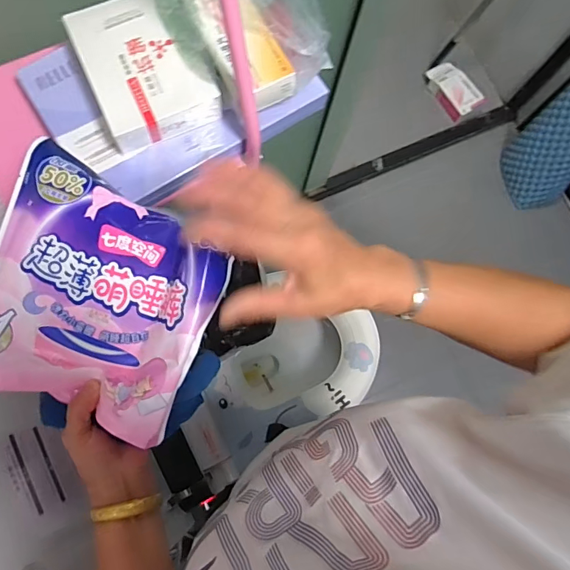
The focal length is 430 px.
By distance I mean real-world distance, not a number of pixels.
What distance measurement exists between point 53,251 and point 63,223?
0.027 m

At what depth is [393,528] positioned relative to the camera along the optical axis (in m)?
0.242

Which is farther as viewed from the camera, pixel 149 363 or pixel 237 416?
pixel 237 416

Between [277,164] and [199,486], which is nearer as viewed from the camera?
[199,486]

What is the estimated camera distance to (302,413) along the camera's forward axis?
36.20 inches

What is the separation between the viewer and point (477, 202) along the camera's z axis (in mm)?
1724

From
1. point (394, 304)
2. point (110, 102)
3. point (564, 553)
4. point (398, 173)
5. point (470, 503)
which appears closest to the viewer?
point (564, 553)

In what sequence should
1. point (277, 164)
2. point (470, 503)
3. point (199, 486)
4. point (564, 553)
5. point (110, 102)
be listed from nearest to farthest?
1. point (564, 553)
2. point (470, 503)
3. point (110, 102)
4. point (199, 486)
5. point (277, 164)

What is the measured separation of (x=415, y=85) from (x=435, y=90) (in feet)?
0.286

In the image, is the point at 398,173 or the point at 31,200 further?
the point at 398,173

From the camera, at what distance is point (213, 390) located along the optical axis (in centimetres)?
87.6

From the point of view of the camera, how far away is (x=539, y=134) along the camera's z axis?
1408 mm

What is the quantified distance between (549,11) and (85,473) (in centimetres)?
171.3

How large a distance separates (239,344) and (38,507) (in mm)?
328

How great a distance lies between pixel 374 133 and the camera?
5.931 feet

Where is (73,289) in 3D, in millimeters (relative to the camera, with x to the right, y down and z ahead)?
(-187, 4, 362)

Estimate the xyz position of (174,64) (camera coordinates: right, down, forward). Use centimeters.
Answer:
(-11.7, -22.9, 45.6)

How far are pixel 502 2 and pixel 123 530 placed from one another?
69.37 inches

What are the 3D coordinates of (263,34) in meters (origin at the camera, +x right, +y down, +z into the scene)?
(-0.024, -0.259, 0.463)

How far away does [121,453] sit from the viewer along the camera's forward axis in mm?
368

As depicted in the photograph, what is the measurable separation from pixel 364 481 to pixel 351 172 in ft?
4.439

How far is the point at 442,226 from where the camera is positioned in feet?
6.170

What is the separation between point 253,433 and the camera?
2.872 ft
